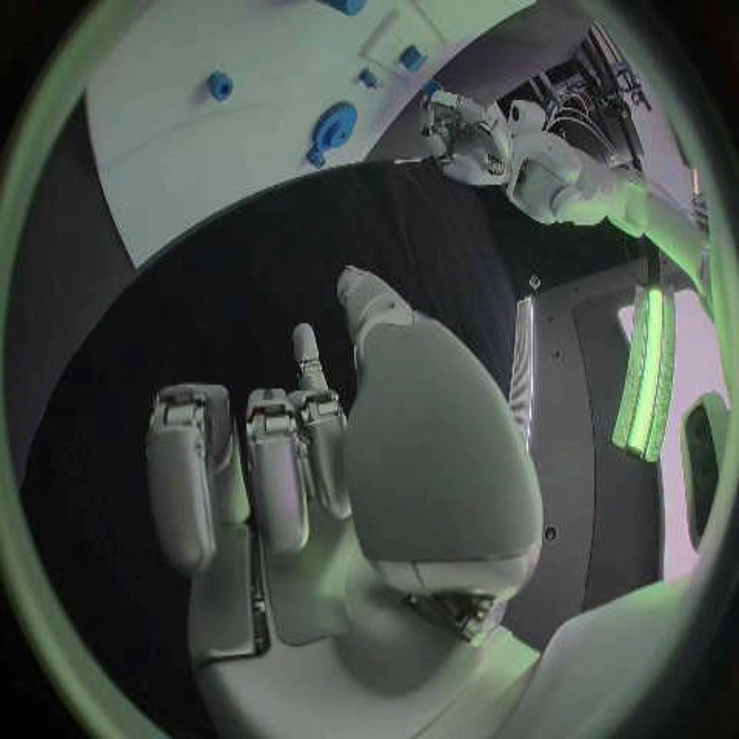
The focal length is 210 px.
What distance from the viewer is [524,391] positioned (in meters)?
1.468

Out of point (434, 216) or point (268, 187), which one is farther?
point (434, 216)

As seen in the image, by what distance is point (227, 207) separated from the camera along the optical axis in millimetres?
179

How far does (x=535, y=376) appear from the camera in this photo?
58.70 inches

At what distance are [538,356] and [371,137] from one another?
2.142m

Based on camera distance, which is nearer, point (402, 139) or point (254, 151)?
point (254, 151)

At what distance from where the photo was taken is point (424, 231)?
104.8 cm

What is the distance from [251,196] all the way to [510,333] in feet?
7.498

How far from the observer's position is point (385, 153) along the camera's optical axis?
354mm

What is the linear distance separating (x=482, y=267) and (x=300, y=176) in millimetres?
1798

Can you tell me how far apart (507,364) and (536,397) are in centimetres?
36.2

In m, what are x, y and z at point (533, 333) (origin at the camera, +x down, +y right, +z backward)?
(-0.301, 1.832, -1.796)

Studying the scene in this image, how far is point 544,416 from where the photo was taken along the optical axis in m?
1.237

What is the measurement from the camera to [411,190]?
3.470 feet

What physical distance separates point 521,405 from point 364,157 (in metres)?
1.785

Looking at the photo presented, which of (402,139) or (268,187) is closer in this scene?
(268,187)

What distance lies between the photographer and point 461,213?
58.78 inches

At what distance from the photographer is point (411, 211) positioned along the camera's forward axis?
1008 millimetres

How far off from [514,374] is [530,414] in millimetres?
409

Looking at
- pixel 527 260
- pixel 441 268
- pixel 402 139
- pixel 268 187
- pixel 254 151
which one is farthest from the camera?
pixel 527 260

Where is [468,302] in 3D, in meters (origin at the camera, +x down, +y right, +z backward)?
(-0.350, 0.699, -1.258)

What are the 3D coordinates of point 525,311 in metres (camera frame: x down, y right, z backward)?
(-0.554, 1.986, -2.063)

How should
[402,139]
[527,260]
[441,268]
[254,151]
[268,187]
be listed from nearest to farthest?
1. [254,151]
2. [268,187]
3. [402,139]
4. [441,268]
5. [527,260]
